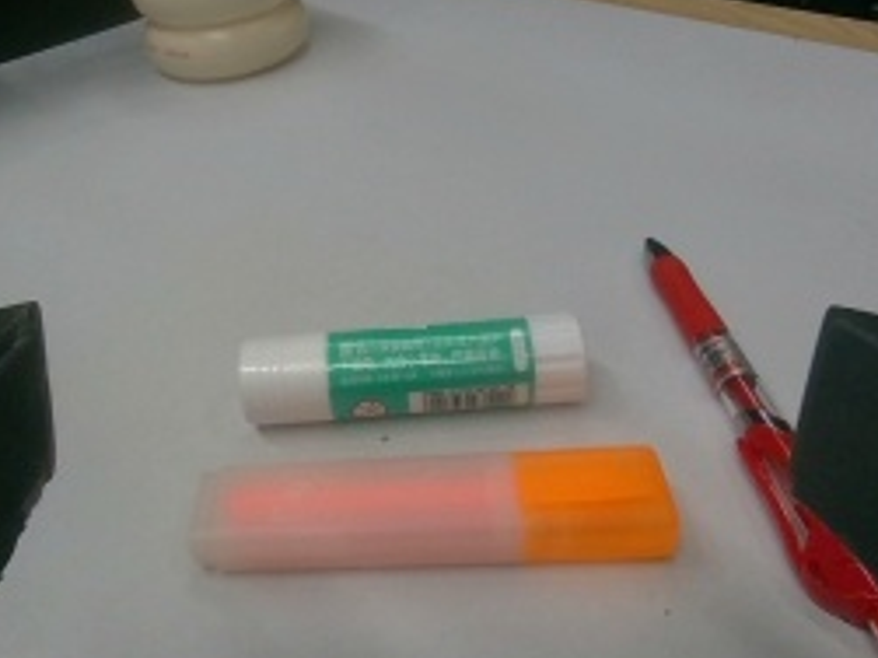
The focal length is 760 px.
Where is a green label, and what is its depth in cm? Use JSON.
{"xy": [452, 369], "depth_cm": 20.8}
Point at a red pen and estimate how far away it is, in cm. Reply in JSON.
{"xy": [844, 589], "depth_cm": 15.9}
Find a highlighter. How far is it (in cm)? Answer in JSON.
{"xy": [571, 505], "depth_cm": 17.4}
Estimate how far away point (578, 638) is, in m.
0.166
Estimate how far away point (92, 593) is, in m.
0.190
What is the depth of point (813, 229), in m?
0.269
